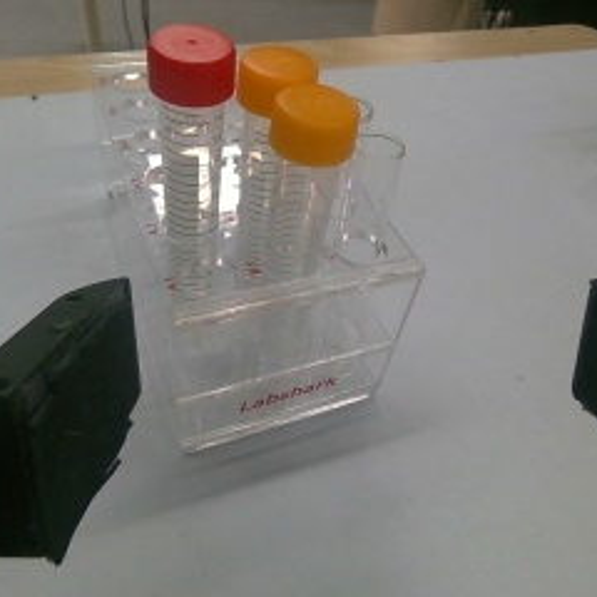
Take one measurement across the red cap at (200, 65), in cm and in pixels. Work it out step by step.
Physical span ~ 1.9 cm
Edge pixels: (150, 65), (235, 65)
Span in pixels = 235 - 150 = 85 px
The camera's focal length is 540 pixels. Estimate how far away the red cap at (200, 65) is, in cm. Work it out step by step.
Distance = focal length * physical span / span in pixels = 540 * 1.9 / 85 = 12.1 cm
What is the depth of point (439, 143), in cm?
36.0
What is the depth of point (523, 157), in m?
0.359
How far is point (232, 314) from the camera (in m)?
0.146
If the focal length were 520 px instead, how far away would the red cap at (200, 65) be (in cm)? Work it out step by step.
Distance = focal length * physical span / span in pixels = 520 * 1.9 / 85 = 11.6 cm
